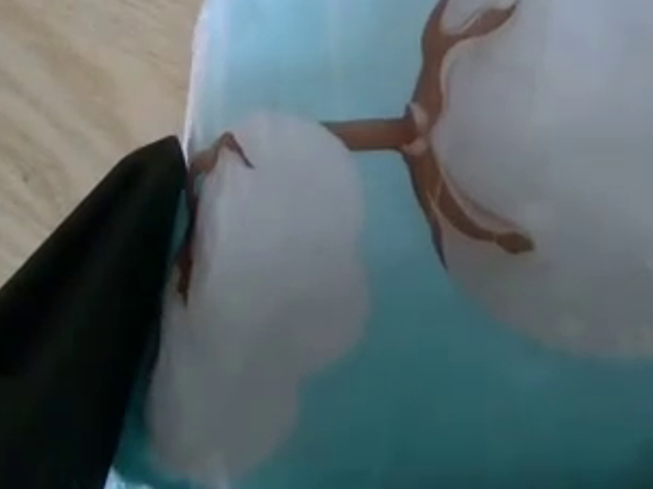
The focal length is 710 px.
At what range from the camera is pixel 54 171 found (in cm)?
19.0

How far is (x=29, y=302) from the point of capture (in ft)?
0.291

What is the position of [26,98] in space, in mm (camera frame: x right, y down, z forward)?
(-77, -39, 193)

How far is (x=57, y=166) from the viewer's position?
190 millimetres

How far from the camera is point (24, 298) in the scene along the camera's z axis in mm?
88

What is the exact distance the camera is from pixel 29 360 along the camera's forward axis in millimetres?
84

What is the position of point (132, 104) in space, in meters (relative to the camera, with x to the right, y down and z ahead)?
(-0.048, -0.036, 0.184)

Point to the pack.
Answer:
[507,182]

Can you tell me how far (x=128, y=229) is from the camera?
0.097 meters

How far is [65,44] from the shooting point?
0.624ft

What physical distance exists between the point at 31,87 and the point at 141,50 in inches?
1.27

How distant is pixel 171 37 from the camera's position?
0.596 ft
